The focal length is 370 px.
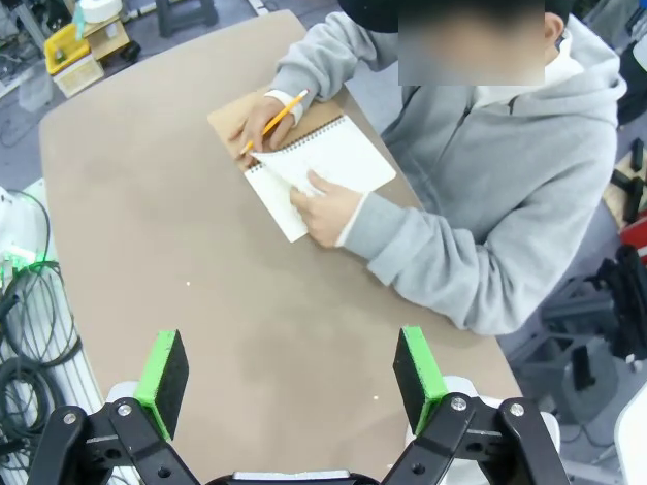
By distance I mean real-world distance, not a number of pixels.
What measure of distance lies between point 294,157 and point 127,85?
392 millimetres

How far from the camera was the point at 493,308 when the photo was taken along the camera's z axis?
470 mm

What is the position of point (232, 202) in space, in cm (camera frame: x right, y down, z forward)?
(-14.4, -6.3, 58.4)

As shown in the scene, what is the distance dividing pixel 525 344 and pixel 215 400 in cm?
139.7

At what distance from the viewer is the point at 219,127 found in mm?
621

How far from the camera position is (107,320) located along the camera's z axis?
20.31 inches

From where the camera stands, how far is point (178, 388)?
0.12m

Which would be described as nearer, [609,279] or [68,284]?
[68,284]

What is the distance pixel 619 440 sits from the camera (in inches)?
19.69

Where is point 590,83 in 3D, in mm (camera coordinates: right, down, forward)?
(339, -204, 361)

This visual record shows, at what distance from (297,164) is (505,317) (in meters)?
0.40

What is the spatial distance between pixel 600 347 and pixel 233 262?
1.26 metres

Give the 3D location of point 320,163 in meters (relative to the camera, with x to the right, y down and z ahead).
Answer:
(-0.005, -0.130, 0.611)

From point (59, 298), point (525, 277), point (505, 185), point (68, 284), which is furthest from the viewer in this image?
point (59, 298)

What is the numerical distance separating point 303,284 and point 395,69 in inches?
62.23

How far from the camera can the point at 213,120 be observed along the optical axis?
0.63 m

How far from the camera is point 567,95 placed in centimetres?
38.3

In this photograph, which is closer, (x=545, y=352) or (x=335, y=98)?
(x=335, y=98)

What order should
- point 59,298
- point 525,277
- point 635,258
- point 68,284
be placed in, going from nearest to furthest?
point 525,277, point 68,284, point 59,298, point 635,258

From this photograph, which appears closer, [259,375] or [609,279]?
[259,375]

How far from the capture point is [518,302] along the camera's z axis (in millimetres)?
464

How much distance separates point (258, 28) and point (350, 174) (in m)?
0.40

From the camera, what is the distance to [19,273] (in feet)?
2.04
